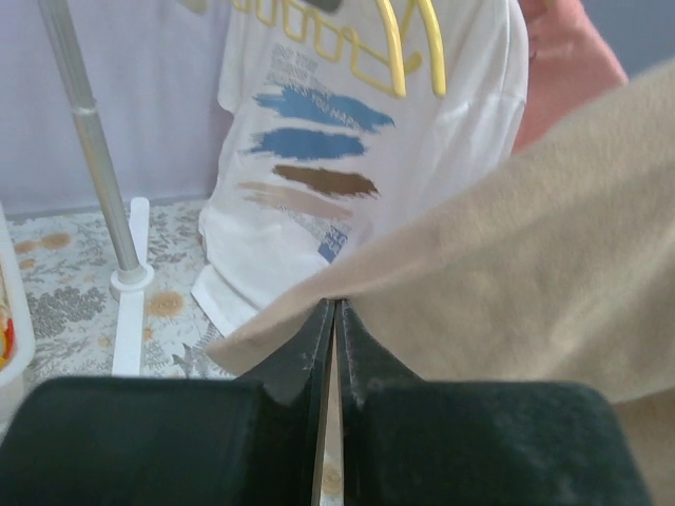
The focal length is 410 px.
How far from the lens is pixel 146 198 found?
2.378ft

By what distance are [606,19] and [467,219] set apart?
0.829 meters

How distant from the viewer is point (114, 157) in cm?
66.6

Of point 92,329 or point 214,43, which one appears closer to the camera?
point 92,329

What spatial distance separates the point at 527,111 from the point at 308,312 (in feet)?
1.398

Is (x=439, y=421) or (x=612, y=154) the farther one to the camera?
(x=612, y=154)

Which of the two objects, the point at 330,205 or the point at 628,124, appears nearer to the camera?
the point at 628,124

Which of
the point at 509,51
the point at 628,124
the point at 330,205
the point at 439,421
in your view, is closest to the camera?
the point at 439,421

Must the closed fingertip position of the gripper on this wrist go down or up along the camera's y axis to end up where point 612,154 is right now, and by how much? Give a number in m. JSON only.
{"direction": "up", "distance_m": 0.048}

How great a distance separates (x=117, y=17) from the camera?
1.786 ft

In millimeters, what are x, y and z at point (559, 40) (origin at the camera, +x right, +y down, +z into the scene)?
(223, -222, 411)

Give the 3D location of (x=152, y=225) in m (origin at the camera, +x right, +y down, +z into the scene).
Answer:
(-0.310, -0.056, 0.673)

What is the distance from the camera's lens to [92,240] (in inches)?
24.68

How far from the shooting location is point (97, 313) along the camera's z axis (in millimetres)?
531

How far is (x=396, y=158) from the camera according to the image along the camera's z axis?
482 millimetres

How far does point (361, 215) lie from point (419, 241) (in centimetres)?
43.9

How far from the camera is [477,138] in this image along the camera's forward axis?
1.226ft

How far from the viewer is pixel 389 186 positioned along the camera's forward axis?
1.683 feet

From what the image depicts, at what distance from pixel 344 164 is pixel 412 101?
148 mm

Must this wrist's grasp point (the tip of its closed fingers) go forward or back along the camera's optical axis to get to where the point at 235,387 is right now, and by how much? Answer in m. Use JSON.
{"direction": "back", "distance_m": 0.114}

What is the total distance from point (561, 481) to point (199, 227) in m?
0.663

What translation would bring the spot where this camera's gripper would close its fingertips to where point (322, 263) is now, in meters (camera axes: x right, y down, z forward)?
(-0.023, -0.013, 0.466)

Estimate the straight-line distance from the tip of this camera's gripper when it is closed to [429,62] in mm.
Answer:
252

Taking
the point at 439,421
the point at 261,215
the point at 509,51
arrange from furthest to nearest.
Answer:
the point at 261,215, the point at 509,51, the point at 439,421

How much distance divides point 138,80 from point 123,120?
0.069 meters

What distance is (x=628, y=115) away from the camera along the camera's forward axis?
4.36 inches

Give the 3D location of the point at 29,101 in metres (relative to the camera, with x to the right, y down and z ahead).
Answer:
(-0.437, -0.221, 0.568)
